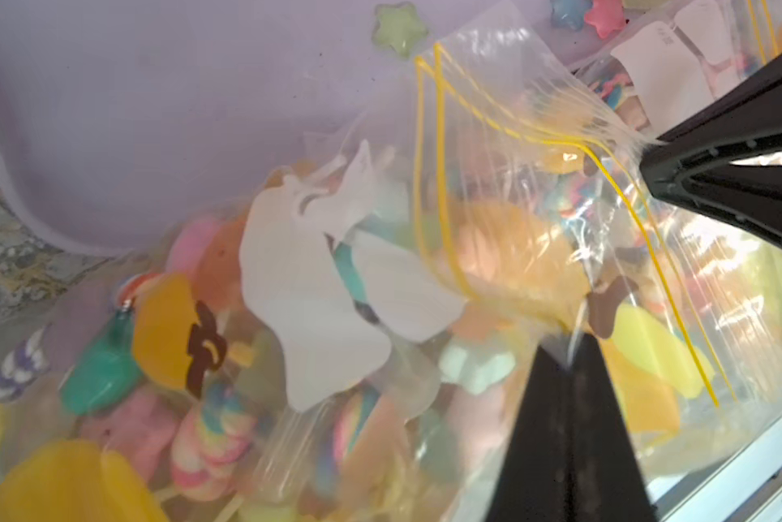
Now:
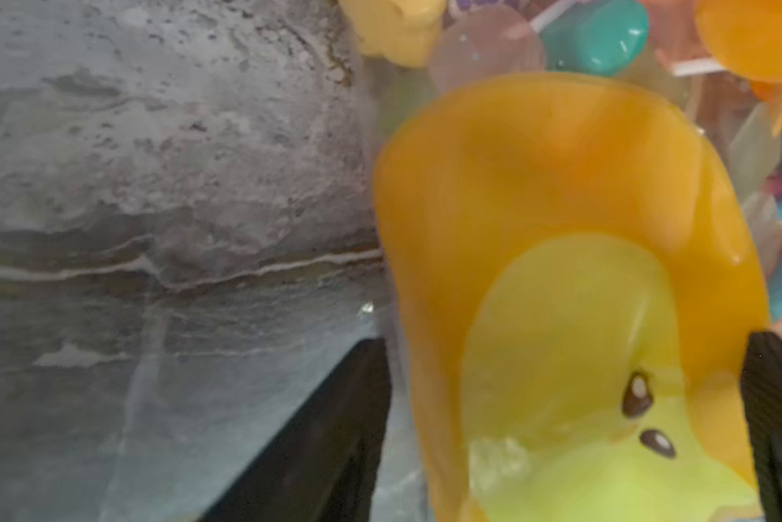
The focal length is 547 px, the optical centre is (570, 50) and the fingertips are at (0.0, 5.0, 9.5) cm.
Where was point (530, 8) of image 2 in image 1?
[53, 380]
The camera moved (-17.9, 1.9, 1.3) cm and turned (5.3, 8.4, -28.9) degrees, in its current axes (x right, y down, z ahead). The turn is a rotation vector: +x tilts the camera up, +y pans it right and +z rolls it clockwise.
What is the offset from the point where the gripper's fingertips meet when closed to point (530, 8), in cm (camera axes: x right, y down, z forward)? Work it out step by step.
Same point in image 1: (53, 380)
Lens distortion: small
With the camera's turn undone = (53, 380) rotated by (-5.3, -8.4, 28.9) degrees = (-296, 130)
Disparity in x = -296 − 530 = -826 px
Pixels from centre = -296 − 570 = -866 px
Depth = (focal length × move right − pixels from centre × move ahead) ÷ disparity = (547 × (-17.9) − (-866) × 1.3) ÷ (-826) = (-9791.3 − (-1125.8)) ÷ (-826) = -8665.5 ÷ (-826) = 10.5 cm
Right of the camera = (x − centre x) × depth ÷ focal length = (530 − 570) × 10.5 ÷ 547 = -0.8 cm
Down from the camera = (y − centre y) × depth ÷ focal length = (8 − 50) × 10.5 ÷ 547 = -0.8 cm
From the fingertips = (right, down, depth) − fingertips = (-0.8, -0.8, 10.5) − (0.0, 5.0, 9.5) = (-0.8, -5.8, 1.0) cm
Between the fingers? no
